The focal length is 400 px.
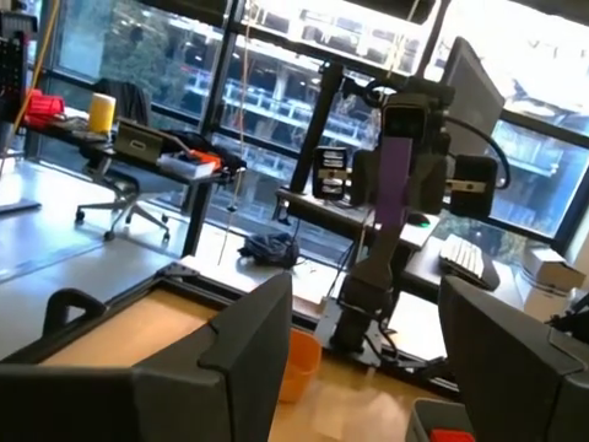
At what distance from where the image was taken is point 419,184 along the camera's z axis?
0.38 meters

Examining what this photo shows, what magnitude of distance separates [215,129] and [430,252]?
9.048 ft

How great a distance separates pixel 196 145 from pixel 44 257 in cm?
117.3

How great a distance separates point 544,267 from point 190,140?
275.8cm

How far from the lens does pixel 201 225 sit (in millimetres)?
2483

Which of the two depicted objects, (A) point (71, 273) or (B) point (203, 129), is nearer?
(A) point (71, 273)

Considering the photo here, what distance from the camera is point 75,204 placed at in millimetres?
3454

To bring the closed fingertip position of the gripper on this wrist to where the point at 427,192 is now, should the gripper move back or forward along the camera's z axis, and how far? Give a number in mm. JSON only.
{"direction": "forward", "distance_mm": 280}

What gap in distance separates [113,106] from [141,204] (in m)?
1.25

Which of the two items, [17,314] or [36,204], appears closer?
[17,314]

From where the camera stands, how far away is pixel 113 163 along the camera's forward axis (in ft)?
9.93

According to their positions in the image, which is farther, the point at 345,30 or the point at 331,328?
the point at 345,30

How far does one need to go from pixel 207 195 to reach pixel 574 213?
9.644 ft

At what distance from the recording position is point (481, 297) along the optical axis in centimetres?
8.4

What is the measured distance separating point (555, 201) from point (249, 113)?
274.9 centimetres

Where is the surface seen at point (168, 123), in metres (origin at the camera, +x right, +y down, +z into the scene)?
(-1.124, -0.881, 3.701)

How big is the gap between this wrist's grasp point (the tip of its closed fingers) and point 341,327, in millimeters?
627

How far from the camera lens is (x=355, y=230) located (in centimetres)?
113.3

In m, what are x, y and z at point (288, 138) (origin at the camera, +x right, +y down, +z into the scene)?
(-0.039, -0.724, 3.499)

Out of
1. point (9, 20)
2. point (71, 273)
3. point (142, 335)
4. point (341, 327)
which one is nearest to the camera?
point (142, 335)

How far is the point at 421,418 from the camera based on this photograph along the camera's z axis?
21.57 inches

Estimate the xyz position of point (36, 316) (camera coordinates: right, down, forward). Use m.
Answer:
(-1.237, 0.458, 2.013)

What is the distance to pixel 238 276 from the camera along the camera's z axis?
887 mm

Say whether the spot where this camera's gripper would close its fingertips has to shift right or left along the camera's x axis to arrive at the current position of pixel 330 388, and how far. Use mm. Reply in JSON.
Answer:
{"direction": "right", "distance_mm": 37}

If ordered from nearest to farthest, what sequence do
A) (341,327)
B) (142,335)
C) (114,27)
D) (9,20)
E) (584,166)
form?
(142,335), (341,327), (9,20), (584,166), (114,27)

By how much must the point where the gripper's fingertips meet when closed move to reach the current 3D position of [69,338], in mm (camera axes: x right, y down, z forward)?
(-324, 139, 456)

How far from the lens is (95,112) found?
2281mm
